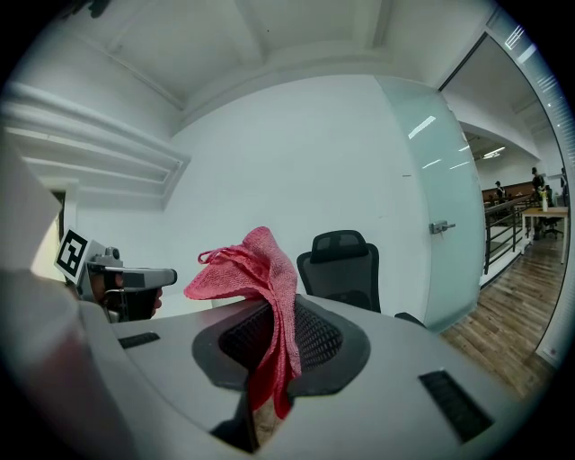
1. How far into the scene is the spot at (x=301, y=229), counting from the camera in cm? Return JSON.
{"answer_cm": 96.4}
2. How far into the scene is the spot at (x=179, y=241), counting from the camera in cm? Return JSON.
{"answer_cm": 120.4}
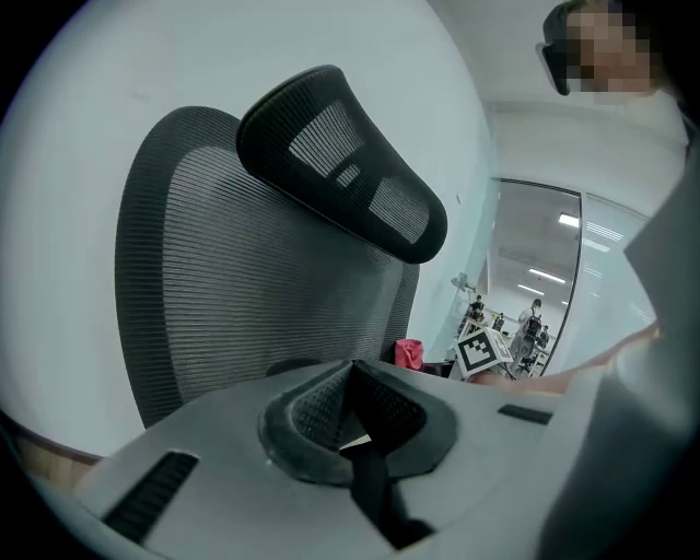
3. How far into the scene is the spot at (x=428, y=401), counting from the camera in cm? Return JSON.
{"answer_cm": 5.7}
4. How far into the scene is the spot at (x=301, y=337), counting from the camera in cm? Return JSON.
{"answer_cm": 21.2}
